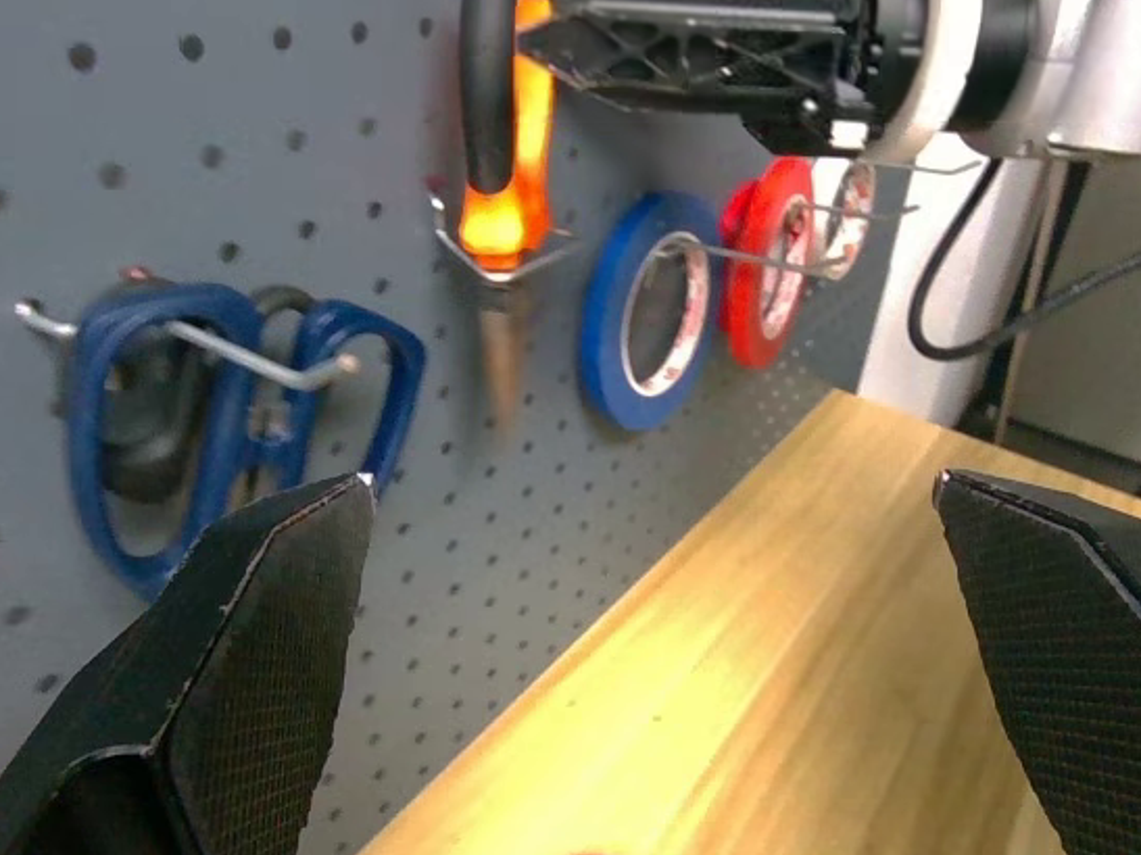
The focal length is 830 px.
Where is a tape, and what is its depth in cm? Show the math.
Pixel: (662, 226)
Opposite edges: (625, 429), (674, 194)
Span in the image = √((674 - 625)² + (429 - 194)²) = 240 px
Actual span ≈ 11.3 cm
Depth = focal length × actual span / span in the image = 830 × 11.3 / 240 = 39.1 cm
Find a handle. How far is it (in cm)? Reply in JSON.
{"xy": [334, 324], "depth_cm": 22.3}
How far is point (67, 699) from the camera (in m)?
0.063
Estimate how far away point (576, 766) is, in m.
0.397
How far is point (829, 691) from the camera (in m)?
0.444
